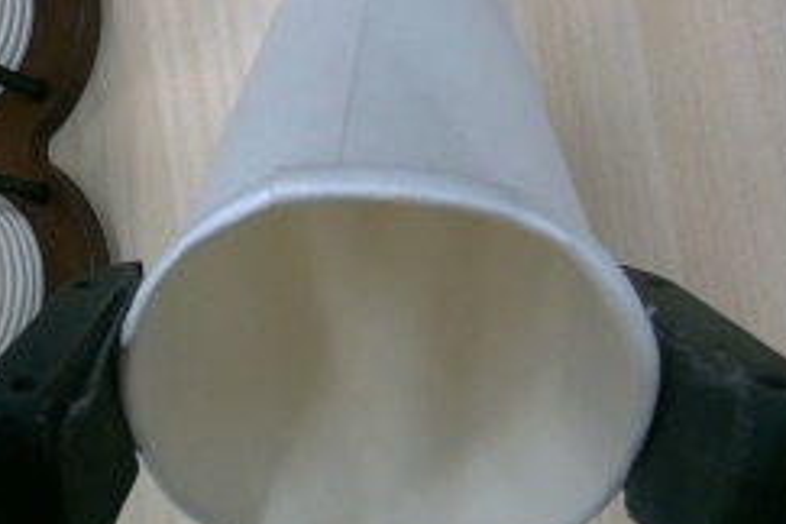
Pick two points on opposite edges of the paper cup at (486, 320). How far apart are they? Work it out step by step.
Actual size ≈ 5.5 cm
Edge pixels: (204, 183), (652, 401)
Size in pixels = √((652 − 204)² + (401 − 183)²) = 498 px
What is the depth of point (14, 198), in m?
0.250
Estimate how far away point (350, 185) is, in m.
0.064
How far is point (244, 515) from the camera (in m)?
0.091
